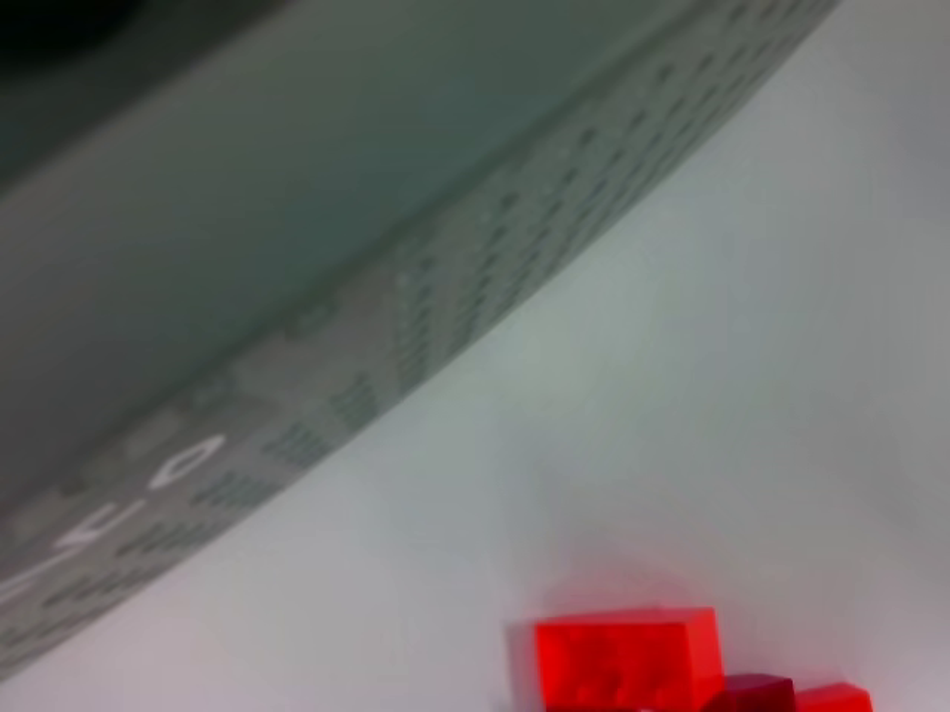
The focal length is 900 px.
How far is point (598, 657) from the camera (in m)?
0.182
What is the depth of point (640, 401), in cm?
19.9
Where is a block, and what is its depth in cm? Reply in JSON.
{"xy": [650, 659], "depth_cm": 17.9}
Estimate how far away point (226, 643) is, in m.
0.187
